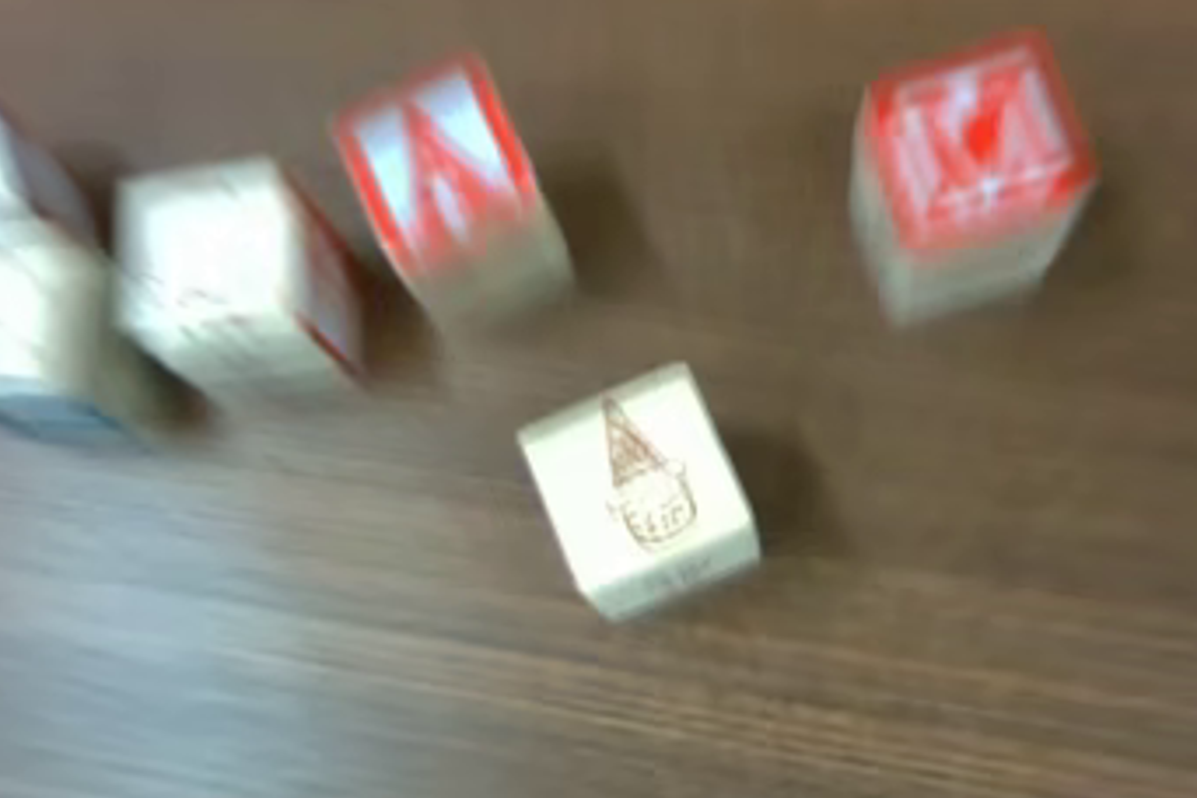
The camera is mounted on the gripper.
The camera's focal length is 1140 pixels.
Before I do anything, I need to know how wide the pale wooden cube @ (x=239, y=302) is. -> about 1.7 inches
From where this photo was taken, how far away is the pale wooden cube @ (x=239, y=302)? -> about 8.2 inches
